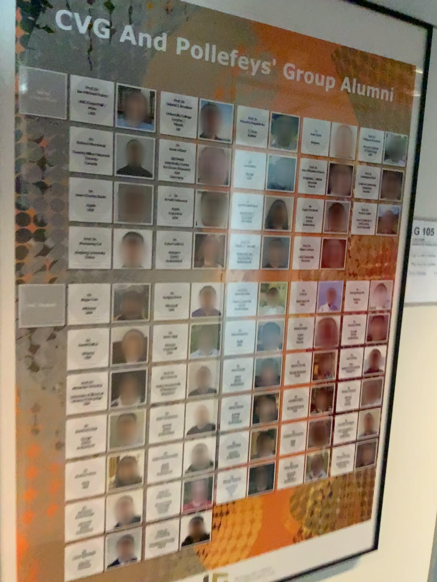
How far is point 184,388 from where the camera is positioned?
3.11 feet

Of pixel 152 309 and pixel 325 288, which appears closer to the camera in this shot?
pixel 152 309

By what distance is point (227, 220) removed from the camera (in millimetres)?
938

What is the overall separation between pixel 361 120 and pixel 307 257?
0.32m

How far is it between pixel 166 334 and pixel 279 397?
310 mm

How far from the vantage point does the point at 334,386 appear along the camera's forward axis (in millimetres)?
1123

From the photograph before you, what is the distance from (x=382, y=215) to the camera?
1.12 metres

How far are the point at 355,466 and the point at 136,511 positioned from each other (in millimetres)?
553

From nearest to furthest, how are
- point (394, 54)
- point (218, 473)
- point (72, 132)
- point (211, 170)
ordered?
point (72, 132)
point (211, 170)
point (218, 473)
point (394, 54)

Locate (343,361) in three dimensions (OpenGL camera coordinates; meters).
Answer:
(0.29, -0.18, -1.13)

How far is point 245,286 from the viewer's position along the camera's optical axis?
0.98 meters

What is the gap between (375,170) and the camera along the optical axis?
1.09m

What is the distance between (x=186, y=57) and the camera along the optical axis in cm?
86

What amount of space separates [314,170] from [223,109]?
0.24m

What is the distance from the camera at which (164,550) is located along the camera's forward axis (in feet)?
3.18

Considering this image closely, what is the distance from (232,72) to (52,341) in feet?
1.91

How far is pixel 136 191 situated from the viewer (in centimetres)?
85

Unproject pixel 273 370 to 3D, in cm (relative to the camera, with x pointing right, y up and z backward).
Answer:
(12, -18, -104)

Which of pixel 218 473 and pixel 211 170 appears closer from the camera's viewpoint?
pixel 211 170

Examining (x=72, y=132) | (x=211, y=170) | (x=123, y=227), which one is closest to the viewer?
(x=72, y=132)

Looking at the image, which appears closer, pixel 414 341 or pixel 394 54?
pixel 394 54

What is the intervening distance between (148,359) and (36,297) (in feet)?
0.76

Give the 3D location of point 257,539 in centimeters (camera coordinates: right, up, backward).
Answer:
(9, -56, -108)
